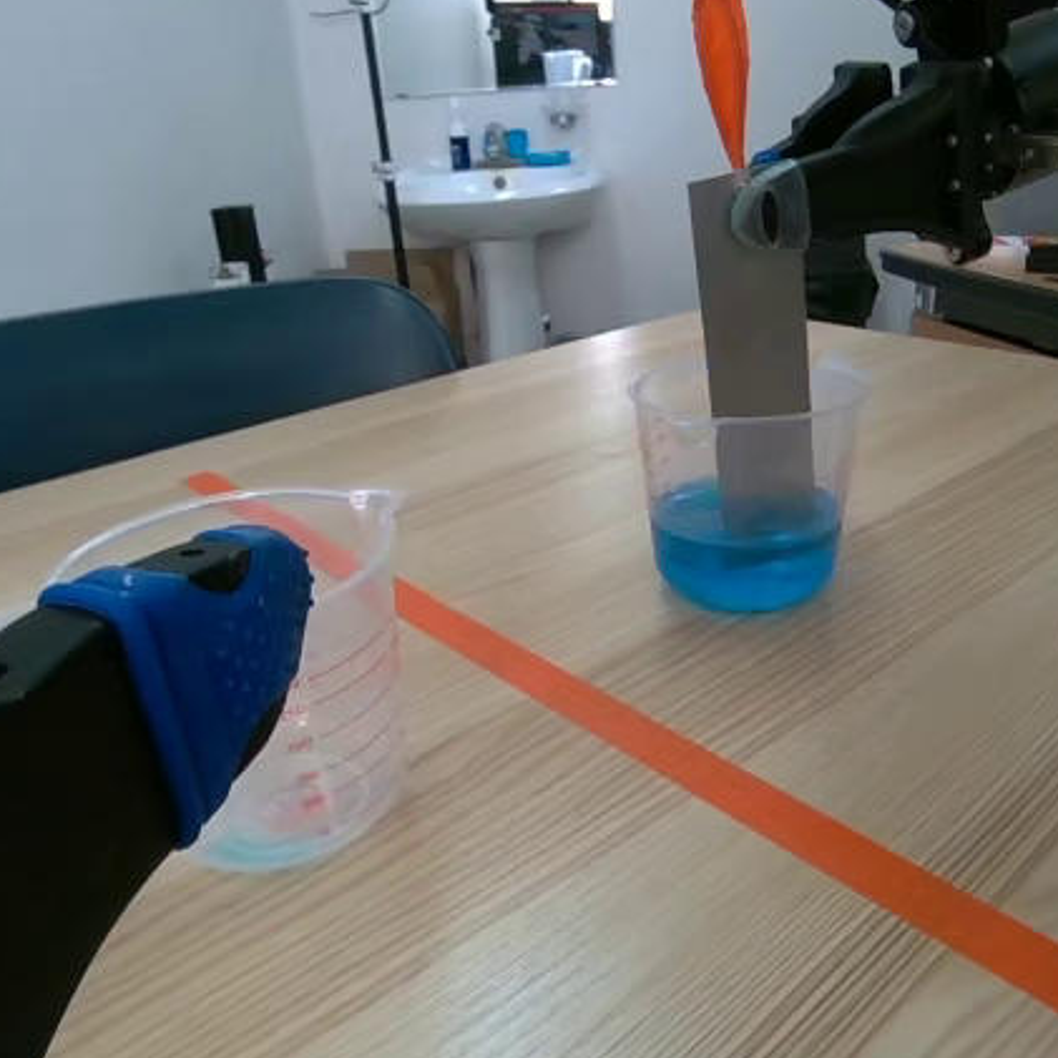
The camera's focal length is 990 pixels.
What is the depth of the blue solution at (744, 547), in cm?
39.4
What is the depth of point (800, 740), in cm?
31.9
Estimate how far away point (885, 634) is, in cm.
37.6
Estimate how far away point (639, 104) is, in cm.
224.0
